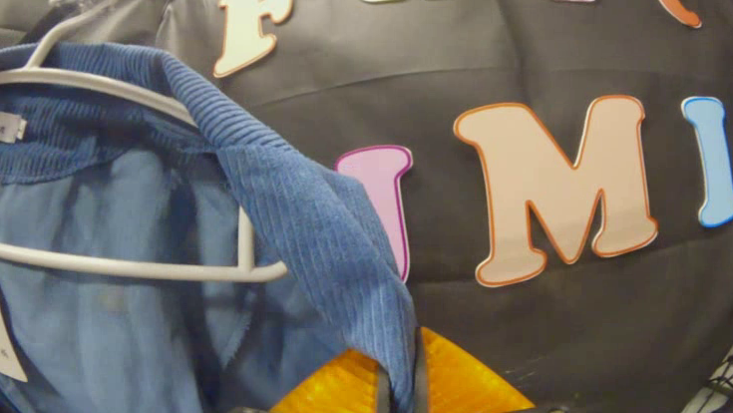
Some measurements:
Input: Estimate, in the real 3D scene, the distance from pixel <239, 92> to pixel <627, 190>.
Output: I get 748 mm.
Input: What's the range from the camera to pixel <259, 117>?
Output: About 554 mm from the camera.
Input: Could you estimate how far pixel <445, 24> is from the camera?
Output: 482 mm, roughly.
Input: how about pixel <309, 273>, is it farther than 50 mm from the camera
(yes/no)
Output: yes
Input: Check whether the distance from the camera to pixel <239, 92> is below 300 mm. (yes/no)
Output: no
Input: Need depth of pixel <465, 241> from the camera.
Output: The depth is 468 mm.
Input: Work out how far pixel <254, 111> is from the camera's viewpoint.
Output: Somewhere near 557 mm.
